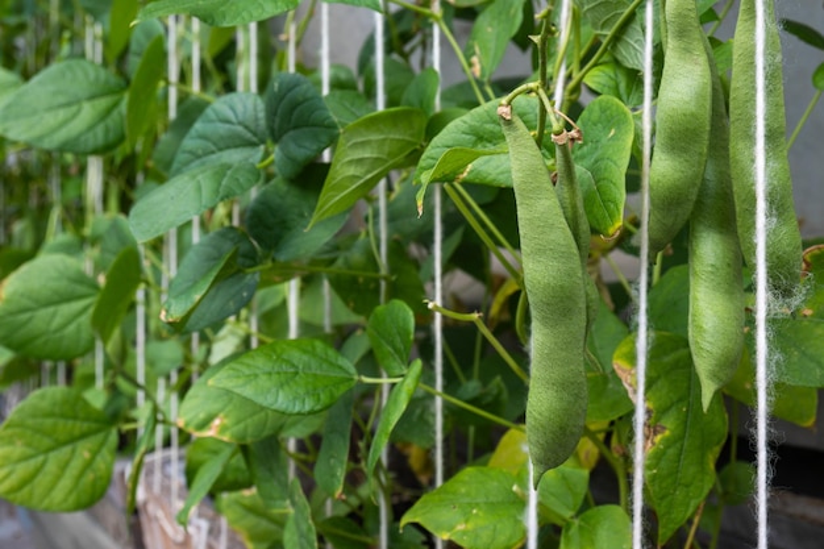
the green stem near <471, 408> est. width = 0.003 m
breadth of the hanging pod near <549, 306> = 0.019 m
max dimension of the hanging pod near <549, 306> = 0.131 m
